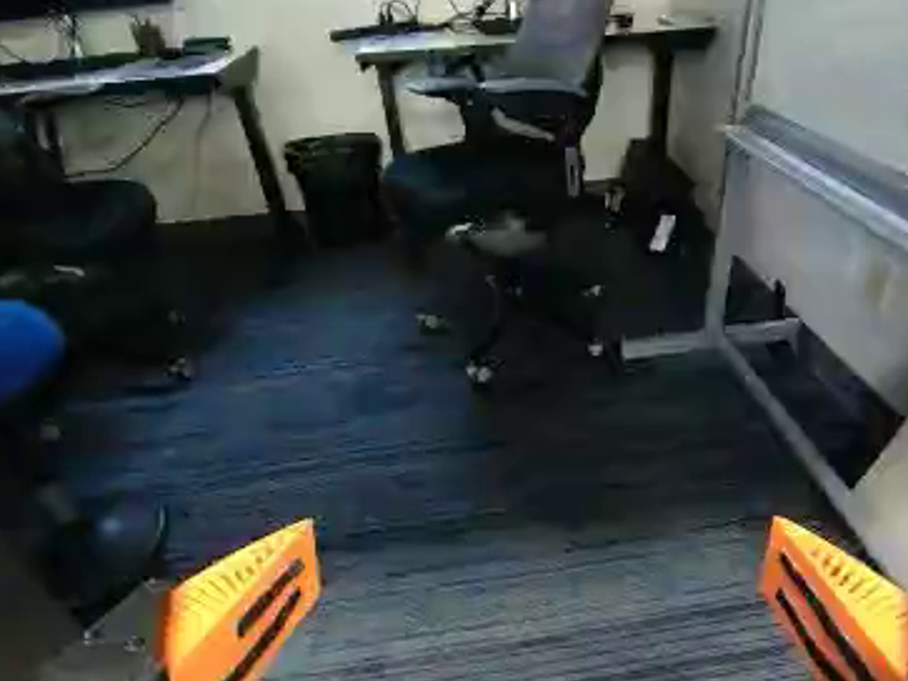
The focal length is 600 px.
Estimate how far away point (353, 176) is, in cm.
244.4
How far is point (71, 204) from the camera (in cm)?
162.3
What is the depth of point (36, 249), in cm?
145.7
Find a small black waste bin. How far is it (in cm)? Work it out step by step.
Pixel: (336, 168)
Edges: (330, 135), (341, 242)
Size in the image = √((341 - 330)² + (242 - 135)²) = 108 px
Actual size ≈ 42.4 cm
Distance = focal length × actual size / size in the image = 600 × 42.4 / 108 = 235.6 cm
